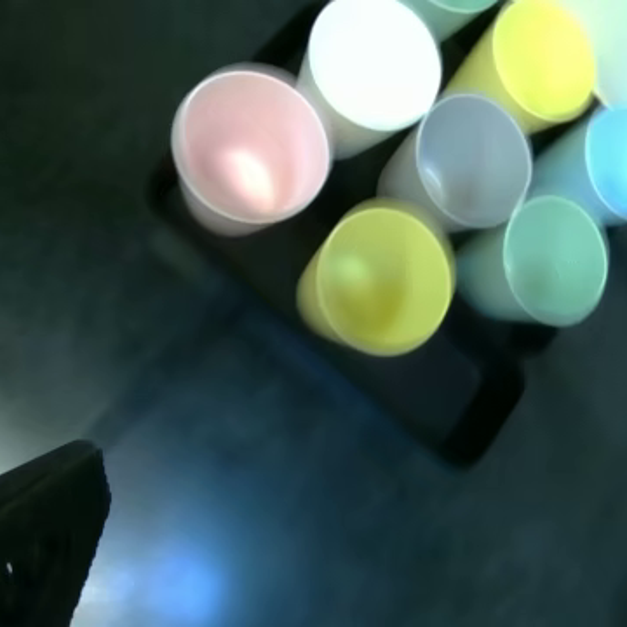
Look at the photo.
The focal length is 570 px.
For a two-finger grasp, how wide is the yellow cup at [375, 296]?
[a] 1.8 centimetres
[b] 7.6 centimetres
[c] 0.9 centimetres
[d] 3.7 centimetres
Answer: b
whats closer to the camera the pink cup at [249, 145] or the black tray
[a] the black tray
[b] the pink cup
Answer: b
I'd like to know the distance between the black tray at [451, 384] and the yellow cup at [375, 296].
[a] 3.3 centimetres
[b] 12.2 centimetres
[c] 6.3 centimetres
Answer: b
